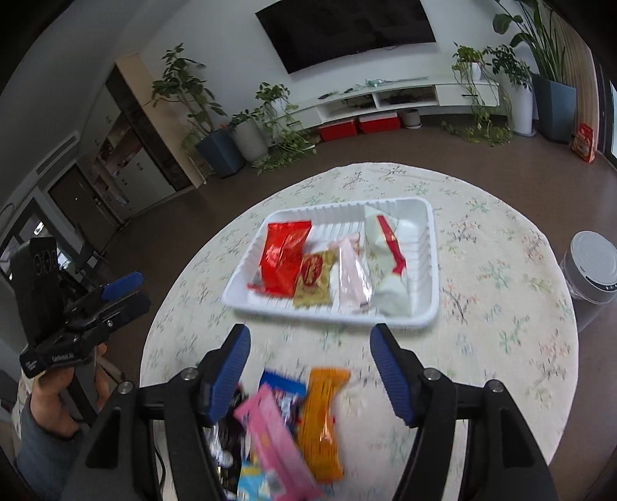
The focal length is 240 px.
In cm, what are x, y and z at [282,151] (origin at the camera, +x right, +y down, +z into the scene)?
(-25.8, -109.0, 202.1)

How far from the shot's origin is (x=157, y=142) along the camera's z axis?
2254 mm

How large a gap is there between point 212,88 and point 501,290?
9.047 feet

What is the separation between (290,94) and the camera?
1.789 meters

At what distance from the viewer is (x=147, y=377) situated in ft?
1.044

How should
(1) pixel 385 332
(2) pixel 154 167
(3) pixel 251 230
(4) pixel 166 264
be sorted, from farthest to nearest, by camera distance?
(2) pixel 154 167 > (4) pixel 166 264 > (3) pixel 251 230 > (1) pixel 385 332

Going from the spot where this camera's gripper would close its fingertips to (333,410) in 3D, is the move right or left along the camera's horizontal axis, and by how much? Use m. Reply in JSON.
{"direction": "right", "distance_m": 0.022}

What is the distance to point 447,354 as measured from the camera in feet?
0.627

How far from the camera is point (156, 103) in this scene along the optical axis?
1.585 meters

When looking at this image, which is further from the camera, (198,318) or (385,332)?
(198,318)

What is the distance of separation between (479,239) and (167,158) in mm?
3330

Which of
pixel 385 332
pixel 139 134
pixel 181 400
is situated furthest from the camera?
pixel 139 134

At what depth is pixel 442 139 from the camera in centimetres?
132.5

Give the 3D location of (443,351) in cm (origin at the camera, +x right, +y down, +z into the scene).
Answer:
(13.1, 8.2, 19.5)

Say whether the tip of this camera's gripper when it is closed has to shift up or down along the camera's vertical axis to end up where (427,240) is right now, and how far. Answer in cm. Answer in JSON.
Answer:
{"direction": "up", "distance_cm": 6.9}

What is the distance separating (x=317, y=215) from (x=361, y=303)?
0.610ft

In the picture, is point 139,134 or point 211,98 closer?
point 211,98

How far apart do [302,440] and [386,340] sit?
13.8cm

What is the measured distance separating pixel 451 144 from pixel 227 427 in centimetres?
181.4

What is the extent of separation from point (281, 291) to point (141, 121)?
3311 millimetres

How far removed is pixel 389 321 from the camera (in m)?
0.211

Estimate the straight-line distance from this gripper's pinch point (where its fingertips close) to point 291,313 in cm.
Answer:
13.6

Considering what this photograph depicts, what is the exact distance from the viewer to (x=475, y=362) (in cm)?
17.2

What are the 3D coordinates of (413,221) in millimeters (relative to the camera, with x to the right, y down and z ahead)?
(150, -67, 314)

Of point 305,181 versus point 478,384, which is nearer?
point 478,384

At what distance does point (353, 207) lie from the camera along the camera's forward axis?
0.353 meters

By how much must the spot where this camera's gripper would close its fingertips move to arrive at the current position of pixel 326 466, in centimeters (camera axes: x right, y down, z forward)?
(1.2, 12.4, 1.2)
